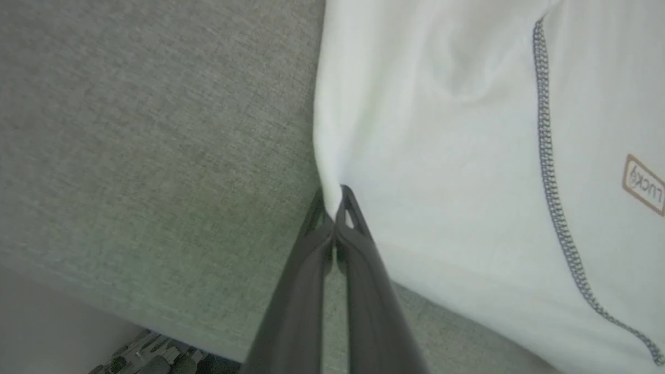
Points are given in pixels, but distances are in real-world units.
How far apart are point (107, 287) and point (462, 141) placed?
0.563 feet

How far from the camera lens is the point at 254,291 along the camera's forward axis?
124mm

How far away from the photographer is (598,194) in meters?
0.156

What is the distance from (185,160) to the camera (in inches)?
4.40

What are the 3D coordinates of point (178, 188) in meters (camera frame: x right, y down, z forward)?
(-0.066, 0.000, 0.112)

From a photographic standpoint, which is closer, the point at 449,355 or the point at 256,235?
the point at 256,235

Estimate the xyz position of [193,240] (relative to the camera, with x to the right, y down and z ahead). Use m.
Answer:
(-0.060, 0.023, 0.116)

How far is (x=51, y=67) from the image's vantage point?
95 millimetres

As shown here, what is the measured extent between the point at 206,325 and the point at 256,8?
0.465ft

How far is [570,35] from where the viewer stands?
14.5 centimetres

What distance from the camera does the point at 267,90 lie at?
0.117 m

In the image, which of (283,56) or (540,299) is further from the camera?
(540,299)

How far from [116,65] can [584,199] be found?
9.64 inches

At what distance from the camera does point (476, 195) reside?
0.133 metres

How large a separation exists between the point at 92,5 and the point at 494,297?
0.228 m

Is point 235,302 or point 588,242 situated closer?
point 235,302

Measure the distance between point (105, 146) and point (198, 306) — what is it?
0.257 feet

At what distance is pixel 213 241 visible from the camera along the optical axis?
118mm

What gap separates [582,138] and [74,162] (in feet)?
0.828

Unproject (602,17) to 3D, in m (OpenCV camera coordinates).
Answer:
(0.159, -0.099, 0.149)

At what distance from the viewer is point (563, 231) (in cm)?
15.2
